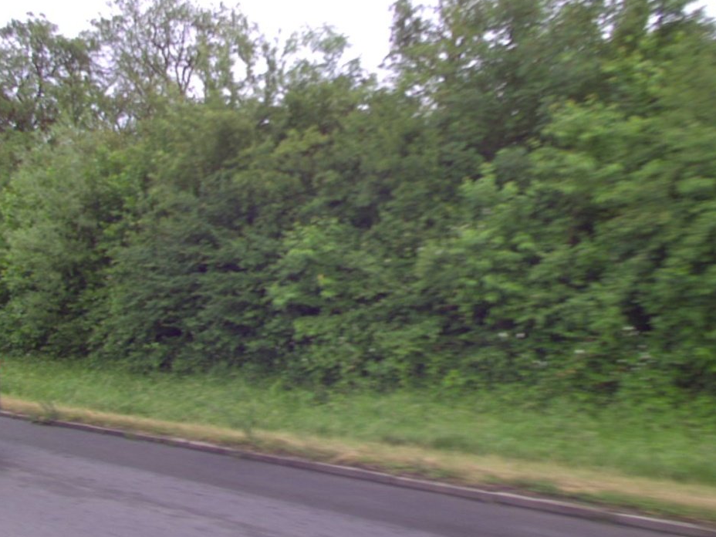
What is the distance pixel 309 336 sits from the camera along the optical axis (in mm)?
12765

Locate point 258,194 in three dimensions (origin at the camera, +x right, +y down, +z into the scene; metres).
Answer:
(-1.81, -1.29, 13.75)

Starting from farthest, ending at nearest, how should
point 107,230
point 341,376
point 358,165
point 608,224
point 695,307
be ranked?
1. point 107,230
2. point 358,165
3. point 341,376
4. point 608,224
5. point 695,307

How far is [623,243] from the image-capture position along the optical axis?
10.3 m

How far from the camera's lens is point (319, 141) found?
1381 centimetres

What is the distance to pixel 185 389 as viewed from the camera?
13.9 meters

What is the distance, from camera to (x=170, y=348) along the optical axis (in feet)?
49.7

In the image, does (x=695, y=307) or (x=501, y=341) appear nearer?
(x=695, y=307)

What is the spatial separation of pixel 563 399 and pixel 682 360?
158cm

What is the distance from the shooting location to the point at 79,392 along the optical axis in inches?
519

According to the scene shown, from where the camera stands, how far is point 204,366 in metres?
14.8

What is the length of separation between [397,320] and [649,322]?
3.71 m

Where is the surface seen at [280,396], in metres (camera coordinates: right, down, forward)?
(-1.33, 2.11, 12.90)

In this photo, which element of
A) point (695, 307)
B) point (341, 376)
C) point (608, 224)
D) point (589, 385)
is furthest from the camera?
point (341, 376)

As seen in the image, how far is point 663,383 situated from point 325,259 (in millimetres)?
5412

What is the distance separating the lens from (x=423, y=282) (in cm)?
1217

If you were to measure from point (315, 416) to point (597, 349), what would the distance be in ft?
12.4

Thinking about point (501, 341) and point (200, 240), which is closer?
point (501, 341)

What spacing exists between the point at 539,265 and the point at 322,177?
16.5 ft

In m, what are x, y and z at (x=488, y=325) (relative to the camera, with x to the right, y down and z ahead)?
(1.99, 0.88, 12.17)

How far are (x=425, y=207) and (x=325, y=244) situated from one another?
1760 millimetres

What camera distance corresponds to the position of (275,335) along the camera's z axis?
13634 millimetres
